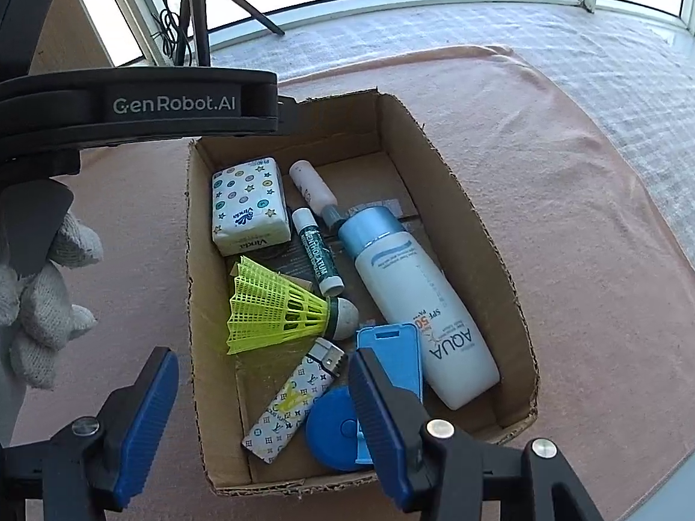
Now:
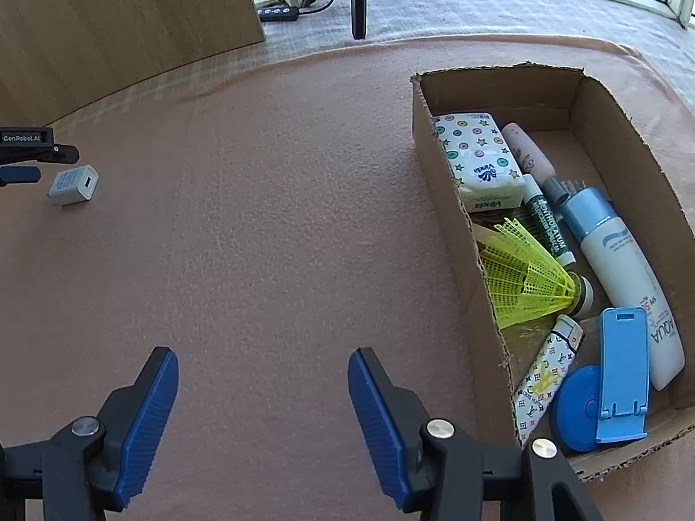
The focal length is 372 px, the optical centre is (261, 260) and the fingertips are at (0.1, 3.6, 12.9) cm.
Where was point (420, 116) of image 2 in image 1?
[192, 178]
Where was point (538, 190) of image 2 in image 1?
[312, 220]
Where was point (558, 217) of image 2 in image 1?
[334, 243]
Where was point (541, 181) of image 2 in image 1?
[319, 211]
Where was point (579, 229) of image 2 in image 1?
[352, 251]
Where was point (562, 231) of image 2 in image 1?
[332, 257]
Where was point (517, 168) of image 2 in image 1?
[278, 206]
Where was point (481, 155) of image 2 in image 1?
[244, 200]
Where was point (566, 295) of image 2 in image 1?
[308, 320]
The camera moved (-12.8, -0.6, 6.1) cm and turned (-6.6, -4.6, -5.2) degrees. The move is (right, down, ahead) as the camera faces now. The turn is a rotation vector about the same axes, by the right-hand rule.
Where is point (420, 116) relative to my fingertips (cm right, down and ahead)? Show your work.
Match in image 1: (192, 178)
Lens distortion: too large to triangulate
Depth by eye ≈ 21.7 cm
Right of the camera ≈ 10.5 cm
Down from the camera ≈ -9.5 cm
Offset = (right, down, depth) - fingertips = (10.5, -9.5, 21.7) - (0.1, 3.6, 12.9) = (10.4, -13.1, 8.8) cm
If I closed now, would that point be between the fingertips? no
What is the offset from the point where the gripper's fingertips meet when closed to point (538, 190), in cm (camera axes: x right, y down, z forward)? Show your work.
Match in image 1: (312, 220)
Lens distortion: too large to triangulate
Depth by eye ≈ 19.7 cm
Right of the camera ≈ 18.8 cm
Down from the camera ≈ -4.7 cm
Offset = (right, down, depth) - fingertips = (18.8, -4.7, 19.7) - (0.1, 3.6, 12.9) = (18.7, -8.3, 6.8) cm
If I closed now, would that point be between the fingertips? no
